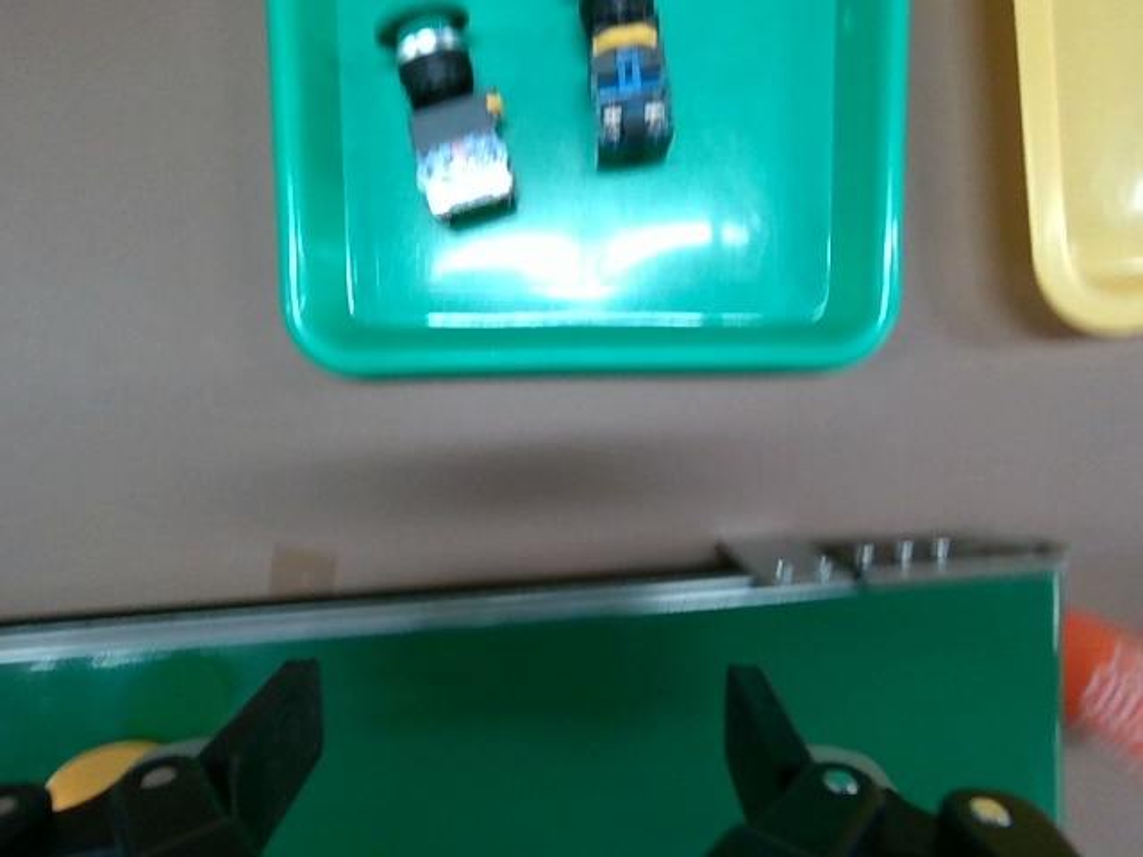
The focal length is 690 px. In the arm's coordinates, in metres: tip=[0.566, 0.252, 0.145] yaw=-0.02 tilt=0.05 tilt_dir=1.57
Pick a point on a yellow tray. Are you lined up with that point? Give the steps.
Yellow tray: at (1081, 45)
Going straight down, the gripper lands at: (549, 541)
Gap right in the picture ≈ 0.231 m
Gap up in the picture ≈ 0.213 m
Picture right, in the arm's axes = (cos(yaw), sin(yaw)) = (cos(-0.02), sin(-0.02)) = (1.000, -0.020)
Picture up, in the arm's axes = (-sin(yaw), cos(yaw)) = (0.020, 1.000)
Move = gap right × picture right + gap up × picture up = 0.231 × (1.000, -0.020) + 0.213 × (0.020, 1.000) = (0.235, 0.208) m
New position = tip + move = (0.566, 0.252) + (0.235, 0.208) = (0.801, 0.460) m
Distance to move = √(0.235² + 0.208²) = 0.314 m
Lined up (within 0.02 m)? 0.314 ≥ 0.02, so no
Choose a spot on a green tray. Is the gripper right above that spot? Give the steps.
Green tray: at (743, 254)
Going straight down, the gripper lands at: (549, 541)
Gap right in the picture ≈ 0.087 m
Gap up in the picture ≈ 0.127 m
Picture right, in the arm's axes = (cos(yaw), sin(yaw)) = (cos(-0.02), sin(-0.02)) = (1.000, -0.020)
Picture up, in the arm's axes = (-sin(yaw), cos(yaw)) = (0.020, 1.000)
Move = gap right × picture right + gap up × picture up = 0.087 × (1.000, -0.020) + 0.127 × (0.020, 1.000) = (0.090, 0.125) m
New position = tip + move = (0.566, 0.252) + (0.090, 0.125) = (0.656, 0.377) m
Distance to move = √(0.090² + 0.125²) = 0.154 m
Lined up (within 0.02 m)? 0.154 ≥ 0.02, so no
